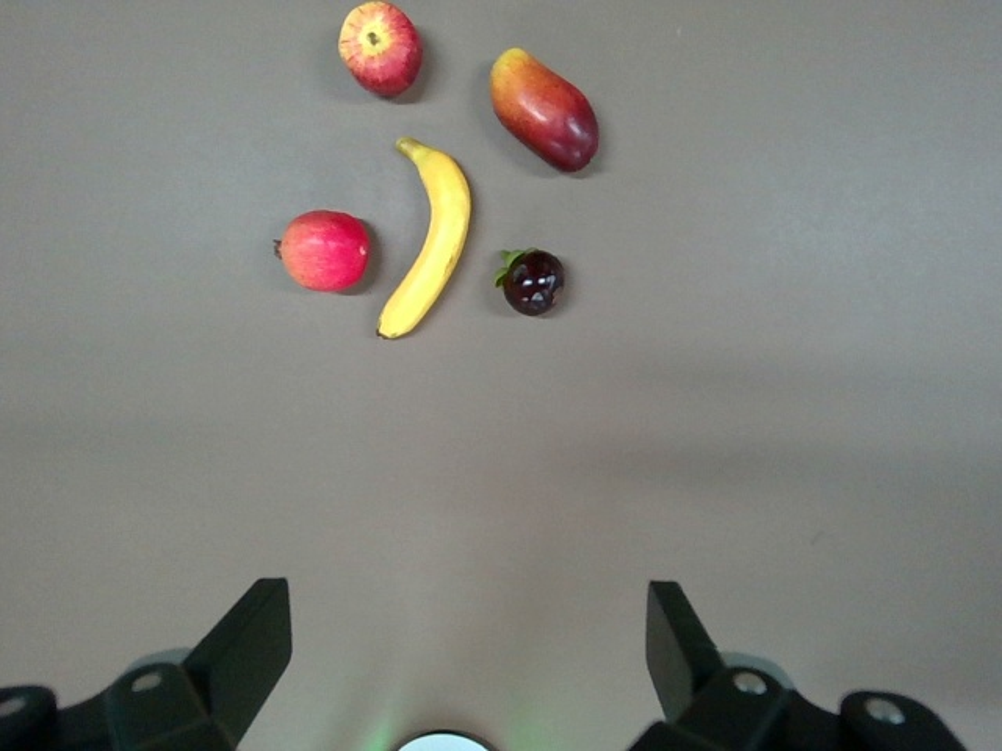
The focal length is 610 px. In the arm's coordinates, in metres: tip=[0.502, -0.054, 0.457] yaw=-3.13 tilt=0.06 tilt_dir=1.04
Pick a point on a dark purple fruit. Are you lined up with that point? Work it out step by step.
Dark purple fruit: pixel (529, 277)
Where the gripper would land: (511, 378)
Error right in the image ≈ 0.020 m
Error up in the image ≈ 0.100 m
Image right, in the arm's axes = (cos(yaw), sin(yaw)) = (cos(-3.13), sin(-3.13)) = (-1.000, -0.012)
Image up, in the arm's axes = (-sin(yaw), cos(yaw)) = (0.012, -1.000)
Move = error right · image right + error up · image up = 0.020 · (-1.000, -0.012) + 0.100 · (0.012, -1.000) = (-0.019, -0.100) m
New position = tip + move = (0.502, -0.054) + (-0.019, -0.100) = (0.483, -0.154) m
Length of the move = √((-0.019)² + (-0.100)²) = 0.102 m
Lined up (within 0.02 m)? 0.102 ≥ 0.02, so no
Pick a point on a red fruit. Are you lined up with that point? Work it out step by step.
Red fruit: pixel (321, 249)
Where the gripper would land: (511, 378)
Error right in the image ≈ -0.165 m
Error up in the image ≈ 0.129 m
Image right, in the arm's axes = (cos(yaw), sin(yaw)) = (cos(-3.13), sin(-3.13)) = (-1.000, -0.012)
Image up, in the arm's axes = (-sin(yaw), cos(yaw)) = (0.012, -1.000)
Move = error right · image right + error up · image up = -0.165 · (-1.000, -0.012) + 0.129 · (0.012, -1.000) = (0.167, -0.127) m
New position = tip + move = (0.502, -0.054) + (0.167, -0.127) = (0.669, -0.181) m
Length of the move = √(0.167² + (-0.127)²) = 0.210 m
Lined up (within 0.02 m)? 0.210 ≥ 0.02, so no
